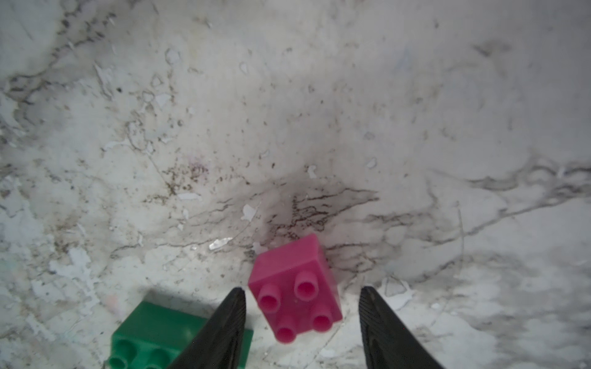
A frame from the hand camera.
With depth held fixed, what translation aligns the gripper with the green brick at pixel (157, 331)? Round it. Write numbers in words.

Seven centimetres to the left and two centimetres down.

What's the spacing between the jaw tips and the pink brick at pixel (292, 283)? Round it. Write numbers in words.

Two centimetres.

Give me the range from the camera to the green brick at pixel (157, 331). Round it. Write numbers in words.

Ten centimetres.

